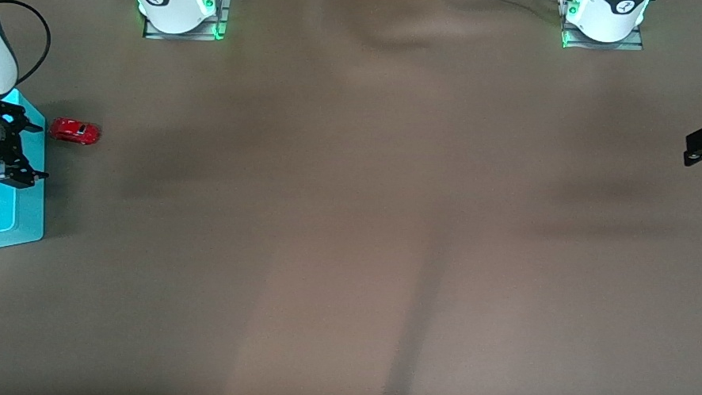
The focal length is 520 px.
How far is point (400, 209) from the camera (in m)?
1.114
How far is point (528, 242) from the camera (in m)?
1.087
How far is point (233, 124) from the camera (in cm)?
117.9
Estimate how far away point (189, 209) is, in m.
1.111
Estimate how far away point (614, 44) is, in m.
1.239
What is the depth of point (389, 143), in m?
1.161
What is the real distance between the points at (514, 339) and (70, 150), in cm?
105.4
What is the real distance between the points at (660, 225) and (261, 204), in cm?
85.5
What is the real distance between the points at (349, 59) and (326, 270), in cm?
50.6
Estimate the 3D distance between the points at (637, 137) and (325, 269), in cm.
75.5
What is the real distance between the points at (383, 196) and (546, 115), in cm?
42.1
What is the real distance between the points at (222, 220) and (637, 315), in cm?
88.0
